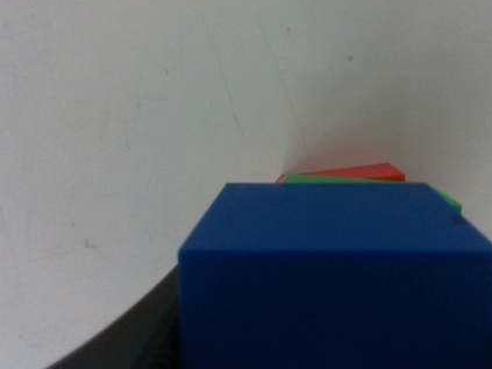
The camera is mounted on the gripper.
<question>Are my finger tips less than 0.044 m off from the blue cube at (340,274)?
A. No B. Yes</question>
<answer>B</answer>
